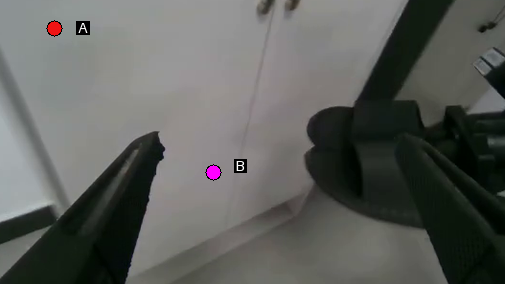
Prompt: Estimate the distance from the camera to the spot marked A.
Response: Around 179 millimeters.

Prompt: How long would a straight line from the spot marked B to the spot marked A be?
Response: Around 221 millimeters.

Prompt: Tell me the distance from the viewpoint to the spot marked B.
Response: Around 364 millimeters.

